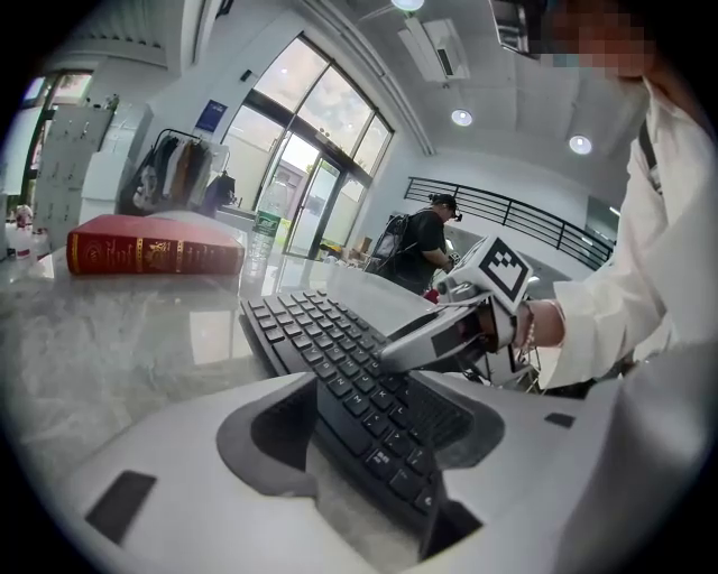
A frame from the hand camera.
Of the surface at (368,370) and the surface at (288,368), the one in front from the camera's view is the surface at (288,368).
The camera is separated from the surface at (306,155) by 2.82 m.
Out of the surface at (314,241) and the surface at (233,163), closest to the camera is the surface at (233,163).
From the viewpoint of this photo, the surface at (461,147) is 3.88 m away.
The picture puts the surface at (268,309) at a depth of 0.18 m.
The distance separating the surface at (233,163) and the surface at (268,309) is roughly 3.44 m.
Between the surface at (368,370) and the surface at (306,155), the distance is 4.03 m.
